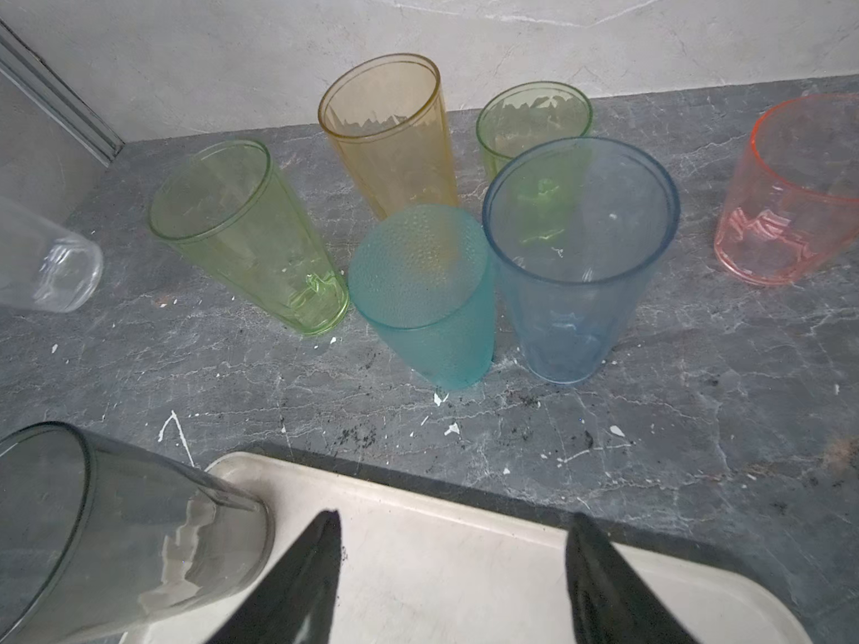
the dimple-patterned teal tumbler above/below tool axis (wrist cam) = Up 1.7 cm.
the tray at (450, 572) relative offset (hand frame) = Right 0.2 cm, down 14.6 cm, forward 7.5 cm.
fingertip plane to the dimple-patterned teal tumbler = 12.9 cm.
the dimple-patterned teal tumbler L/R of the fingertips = Left.
